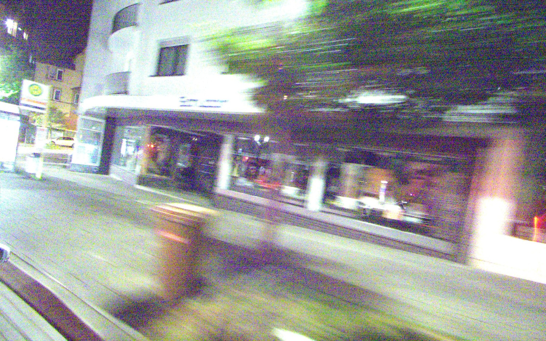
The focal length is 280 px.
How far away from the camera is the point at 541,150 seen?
230 inches

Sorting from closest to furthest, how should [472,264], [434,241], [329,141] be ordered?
[329,141] < [472,264] < [434,241]

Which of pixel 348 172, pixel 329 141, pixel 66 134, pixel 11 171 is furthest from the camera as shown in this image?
pixel 66 134

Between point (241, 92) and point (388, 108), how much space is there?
1.30 metres

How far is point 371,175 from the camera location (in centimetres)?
771

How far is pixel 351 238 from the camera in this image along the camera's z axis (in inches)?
281

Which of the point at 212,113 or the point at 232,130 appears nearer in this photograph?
the point at 212,113

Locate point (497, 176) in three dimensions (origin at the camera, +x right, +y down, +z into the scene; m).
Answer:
(4.49, -0.03, 5.65)

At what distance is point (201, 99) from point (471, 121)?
743 centimetres

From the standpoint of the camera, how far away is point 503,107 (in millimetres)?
2421

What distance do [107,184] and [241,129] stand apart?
6.83m

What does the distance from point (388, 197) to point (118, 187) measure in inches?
395

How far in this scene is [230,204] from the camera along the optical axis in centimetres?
928

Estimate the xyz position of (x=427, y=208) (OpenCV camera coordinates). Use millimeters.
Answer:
(3728, 712, 6812)

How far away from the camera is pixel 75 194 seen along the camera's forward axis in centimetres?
831

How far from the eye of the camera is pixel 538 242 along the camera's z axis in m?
5.47

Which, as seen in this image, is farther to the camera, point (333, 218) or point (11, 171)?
point (11, 171)

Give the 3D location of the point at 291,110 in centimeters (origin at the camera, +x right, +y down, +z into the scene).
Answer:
(13, -48, 206)

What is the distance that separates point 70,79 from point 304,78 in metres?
53.3

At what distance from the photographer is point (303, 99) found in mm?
1867

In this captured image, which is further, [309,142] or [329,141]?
[309,142]

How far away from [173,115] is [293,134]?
957 centimetres

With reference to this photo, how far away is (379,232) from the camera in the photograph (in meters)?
6.83
